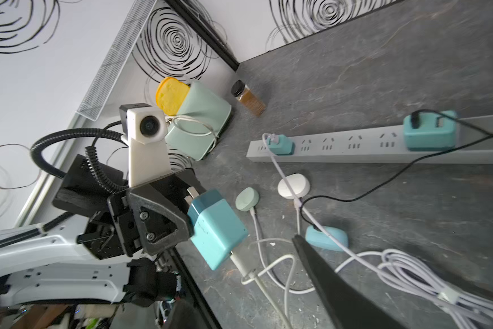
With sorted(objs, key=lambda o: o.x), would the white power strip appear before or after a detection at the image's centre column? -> after
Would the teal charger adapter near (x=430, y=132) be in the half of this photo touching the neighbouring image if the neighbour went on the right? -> yes
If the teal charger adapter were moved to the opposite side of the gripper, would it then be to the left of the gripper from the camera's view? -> yes
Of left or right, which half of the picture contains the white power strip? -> right
